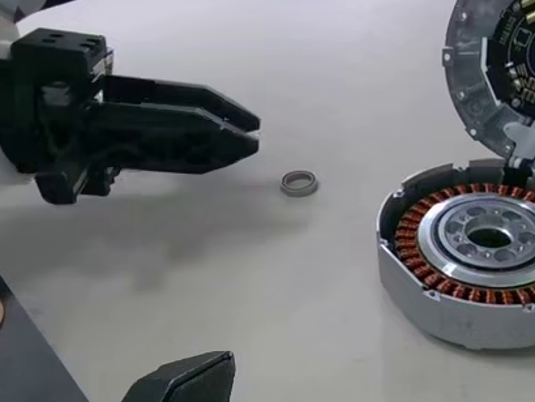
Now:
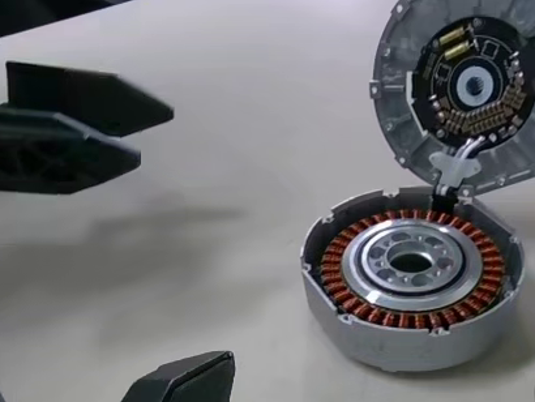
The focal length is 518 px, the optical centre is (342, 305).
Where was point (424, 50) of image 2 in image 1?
[503, 14]
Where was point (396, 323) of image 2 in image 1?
[482, 299]
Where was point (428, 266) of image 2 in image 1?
[508, 241]
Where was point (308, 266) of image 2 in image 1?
[385, 241]
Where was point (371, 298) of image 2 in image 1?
[452, 273]
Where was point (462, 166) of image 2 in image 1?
out of view
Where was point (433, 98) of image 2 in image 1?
[510, 65]
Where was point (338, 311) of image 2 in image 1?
[423, 287]
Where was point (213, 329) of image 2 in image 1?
[282, 307]
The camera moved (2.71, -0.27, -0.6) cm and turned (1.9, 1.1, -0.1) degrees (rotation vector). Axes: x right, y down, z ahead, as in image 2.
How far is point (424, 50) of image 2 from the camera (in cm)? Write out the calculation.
Same point in image 1: (503, 14)
Lens distortion: small
Without the rotation = (503, 14) rotated by (-1.9, -1.1, 0.1) degrees = (490, 38)
Disparity in x = 490 − 424 = 66 px
Pixels from centre = 490 − 342 = 148 px
Depth = (focal length × move right − pixels from centre × move ahead) / disparity = (518 × 2.71 − 148 × (-0.6)) / 66 = (1403.78 − (-88.8)) / 66 = 1492.58 / 66 = 22.6 cm
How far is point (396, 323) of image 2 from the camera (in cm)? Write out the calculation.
Same point in image 1: (482, 299)
Lens distortion: small
Without the rotation = (482, 299) rotated by (-1.9, -1.1, 0.1) degrees = (471, 316)
Disparity in x = 471 − 396 = 75 px
Pixels from centre = 471 − 342 = 129 px
Depth = (focal length × move right − pixels from centre × move ahead) / disparity = (518 × 2.71 − 129 × (-0.6)) / 75 = (1403.78 − (-77.4)) / 75 = 1481.18 / 75 = 19.7 cm
